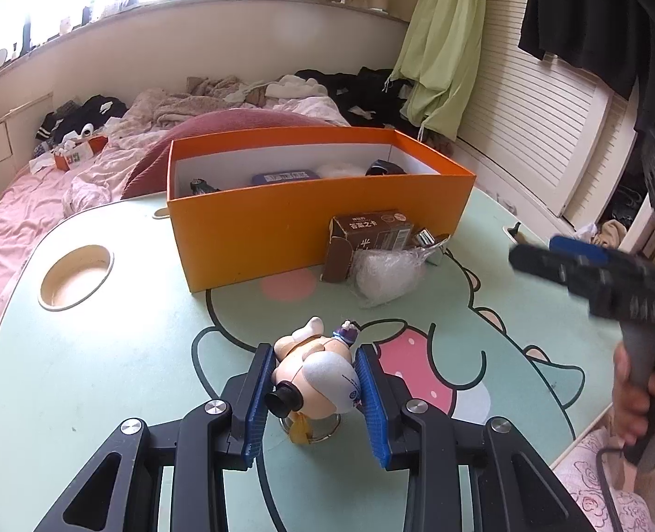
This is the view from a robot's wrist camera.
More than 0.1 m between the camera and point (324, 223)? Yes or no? yes
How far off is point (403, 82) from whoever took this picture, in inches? 39.6 in
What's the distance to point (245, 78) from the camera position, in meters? 1.071 m
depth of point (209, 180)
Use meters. 0.235 m
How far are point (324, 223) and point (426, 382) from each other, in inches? 4.4 in
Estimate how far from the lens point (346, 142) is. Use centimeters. 28.3 cm
